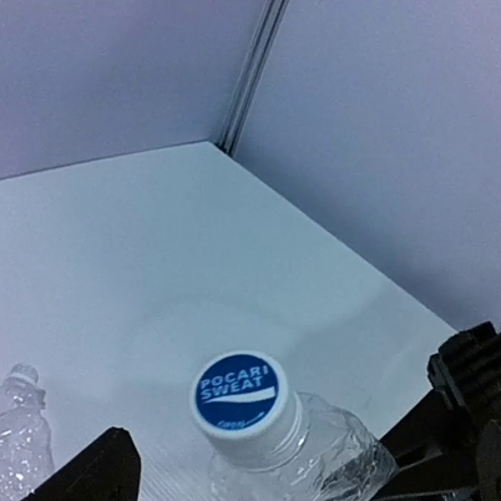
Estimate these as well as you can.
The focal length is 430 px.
[request] Is it a move to the right to line the TCP up with the bottle located at (10, 464)? (yes/no)
[reply] no
[request] Forward gap along the approach axis between gripper tips and the bottle located at (10, 464)? In cm, please.
[reply] 10.2 cm
[request] Up or down, going by the wrist camera, to point the end effector at the bottle located at (10, 464)?
[reply] down
